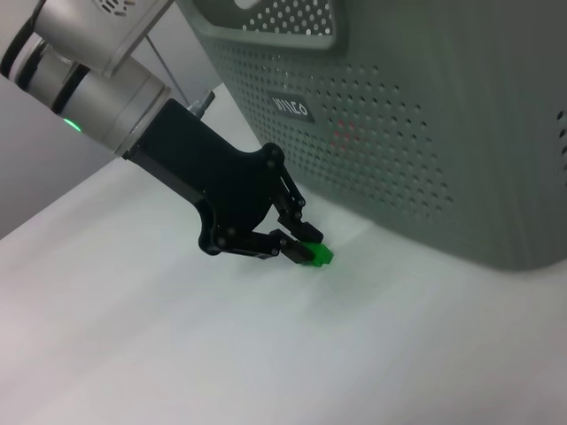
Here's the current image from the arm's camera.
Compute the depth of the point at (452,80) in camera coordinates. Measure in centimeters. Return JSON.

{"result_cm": 23.6}

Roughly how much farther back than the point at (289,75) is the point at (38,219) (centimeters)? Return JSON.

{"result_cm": 36.8}

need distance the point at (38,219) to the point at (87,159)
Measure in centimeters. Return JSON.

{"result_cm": 17.1}

